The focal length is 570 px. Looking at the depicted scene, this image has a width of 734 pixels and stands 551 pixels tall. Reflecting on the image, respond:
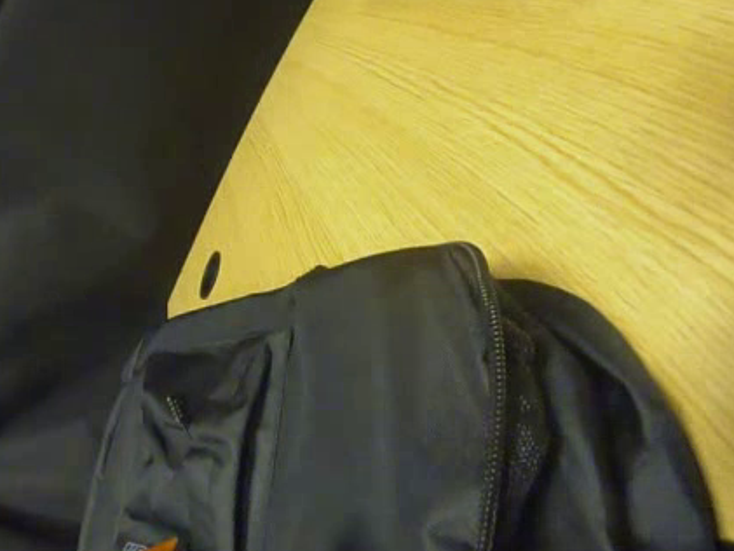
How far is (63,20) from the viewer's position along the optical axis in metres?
0.465

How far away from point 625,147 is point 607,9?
0.274 ft

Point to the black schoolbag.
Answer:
[340,452]

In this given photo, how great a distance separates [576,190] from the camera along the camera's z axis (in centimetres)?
20.9

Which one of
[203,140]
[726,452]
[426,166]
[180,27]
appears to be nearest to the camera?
[726,452]

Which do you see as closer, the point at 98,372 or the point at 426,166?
the point at 426,166

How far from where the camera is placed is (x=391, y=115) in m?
0.347

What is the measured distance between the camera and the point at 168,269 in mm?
724

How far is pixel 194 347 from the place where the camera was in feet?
1.236

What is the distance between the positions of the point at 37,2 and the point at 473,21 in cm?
44.6

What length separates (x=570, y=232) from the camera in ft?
0.670

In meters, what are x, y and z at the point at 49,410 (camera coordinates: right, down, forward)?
(-0.520, 0.248, 0.786)

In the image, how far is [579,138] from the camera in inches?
8.37

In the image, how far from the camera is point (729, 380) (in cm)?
13.4

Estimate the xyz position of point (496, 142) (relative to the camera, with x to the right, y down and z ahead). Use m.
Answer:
(0.063, -0.073, 0.256)

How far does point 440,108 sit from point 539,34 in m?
0.078

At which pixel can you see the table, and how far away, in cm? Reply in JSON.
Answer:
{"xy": [654, 190], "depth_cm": 17.8}

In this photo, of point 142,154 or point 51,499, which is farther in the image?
point 51,499

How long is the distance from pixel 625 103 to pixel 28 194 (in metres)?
0.631
